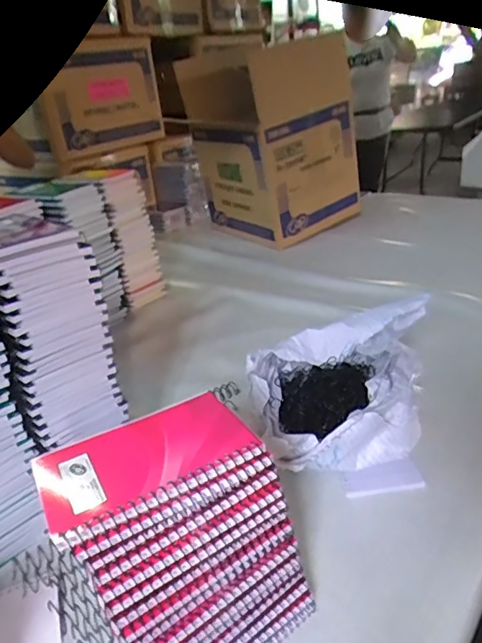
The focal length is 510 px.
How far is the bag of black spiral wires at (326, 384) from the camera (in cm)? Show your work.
Edge pixels: (357, 313), (357, 497)
True size ≈ 20.1 cm
Size in the image = 497 - 313 = 184 px
Distance = focal length · true size / size in the image = 510 · 20.1 / 184 = 55.7 cm
